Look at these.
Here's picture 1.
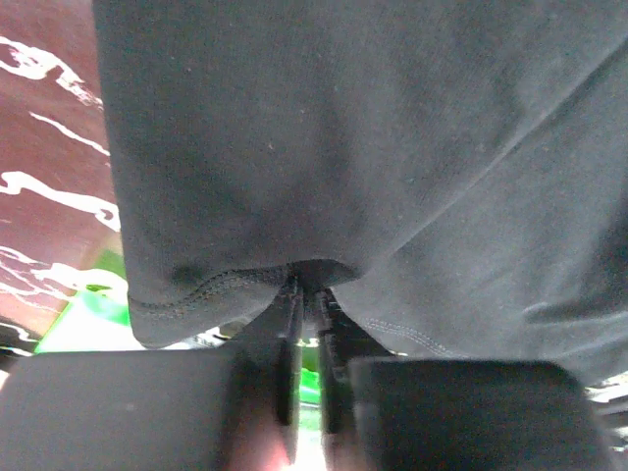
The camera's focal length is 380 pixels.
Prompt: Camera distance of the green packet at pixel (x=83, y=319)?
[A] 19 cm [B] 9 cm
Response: A

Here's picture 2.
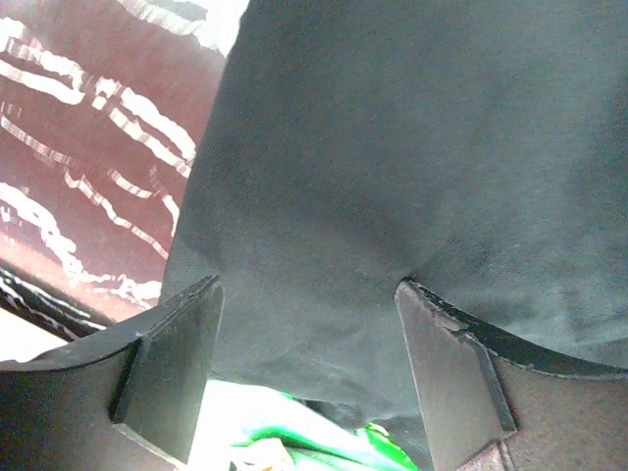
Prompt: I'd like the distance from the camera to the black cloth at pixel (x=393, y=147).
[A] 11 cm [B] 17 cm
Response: A

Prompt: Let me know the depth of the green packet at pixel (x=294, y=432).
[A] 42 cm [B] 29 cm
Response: B

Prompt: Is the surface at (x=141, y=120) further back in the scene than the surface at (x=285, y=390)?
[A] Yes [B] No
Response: B

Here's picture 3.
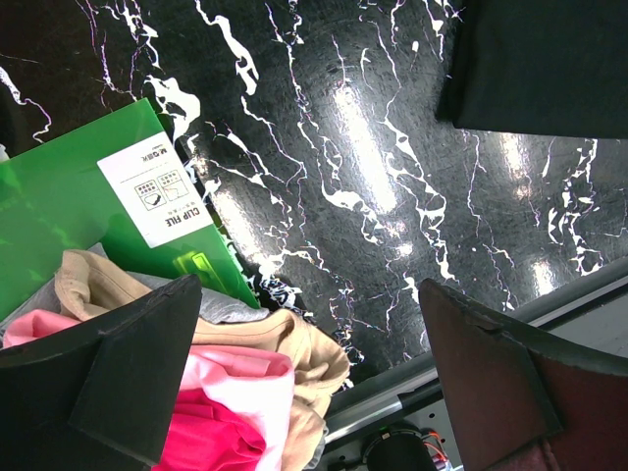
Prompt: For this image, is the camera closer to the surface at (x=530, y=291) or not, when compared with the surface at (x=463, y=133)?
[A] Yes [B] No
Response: B

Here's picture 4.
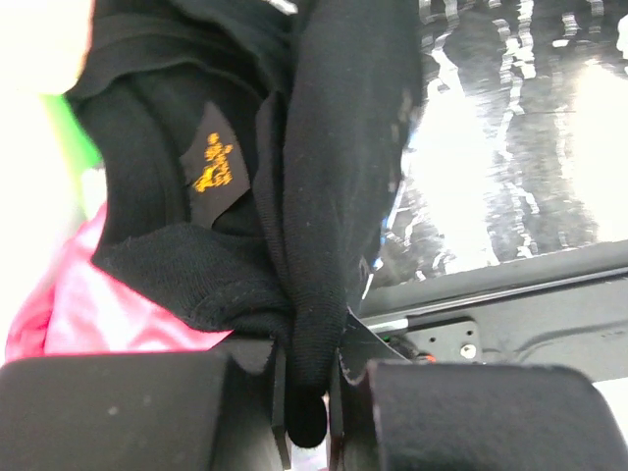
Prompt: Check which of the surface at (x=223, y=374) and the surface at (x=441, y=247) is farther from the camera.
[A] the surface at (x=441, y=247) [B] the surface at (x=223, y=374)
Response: A

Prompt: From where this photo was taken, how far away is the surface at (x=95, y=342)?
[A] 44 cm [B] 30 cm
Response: B

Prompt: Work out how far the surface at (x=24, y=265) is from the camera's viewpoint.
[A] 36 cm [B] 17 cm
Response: A

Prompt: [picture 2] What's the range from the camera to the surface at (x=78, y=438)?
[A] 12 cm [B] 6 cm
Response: B

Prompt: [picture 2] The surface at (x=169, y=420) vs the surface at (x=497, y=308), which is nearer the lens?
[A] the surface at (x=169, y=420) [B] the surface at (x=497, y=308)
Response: A

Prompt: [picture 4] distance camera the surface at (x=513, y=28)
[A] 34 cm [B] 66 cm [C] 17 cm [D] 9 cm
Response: A

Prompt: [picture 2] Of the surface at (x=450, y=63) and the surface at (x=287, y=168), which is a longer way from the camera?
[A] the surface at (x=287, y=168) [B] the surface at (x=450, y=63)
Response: A

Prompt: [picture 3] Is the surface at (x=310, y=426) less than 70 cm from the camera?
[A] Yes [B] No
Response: A

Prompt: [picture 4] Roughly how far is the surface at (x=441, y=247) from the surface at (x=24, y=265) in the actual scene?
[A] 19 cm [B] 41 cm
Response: B

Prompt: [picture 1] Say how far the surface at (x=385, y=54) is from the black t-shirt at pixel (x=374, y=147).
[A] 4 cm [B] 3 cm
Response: B

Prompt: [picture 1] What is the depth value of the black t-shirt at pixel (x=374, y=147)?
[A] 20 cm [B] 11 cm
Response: B

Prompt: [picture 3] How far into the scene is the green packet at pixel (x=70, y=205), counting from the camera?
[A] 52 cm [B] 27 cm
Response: B

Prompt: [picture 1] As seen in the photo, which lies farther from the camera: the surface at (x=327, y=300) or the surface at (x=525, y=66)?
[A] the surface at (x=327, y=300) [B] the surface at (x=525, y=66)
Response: A

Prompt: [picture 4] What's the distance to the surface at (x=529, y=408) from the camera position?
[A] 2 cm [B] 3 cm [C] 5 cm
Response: B

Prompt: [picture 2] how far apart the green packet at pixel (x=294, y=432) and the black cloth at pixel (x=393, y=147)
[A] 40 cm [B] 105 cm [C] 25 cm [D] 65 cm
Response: C

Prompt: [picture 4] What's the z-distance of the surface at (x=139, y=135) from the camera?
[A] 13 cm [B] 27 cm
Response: B

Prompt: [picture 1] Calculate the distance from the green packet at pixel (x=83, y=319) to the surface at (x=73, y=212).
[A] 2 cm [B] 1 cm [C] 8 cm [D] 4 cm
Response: C

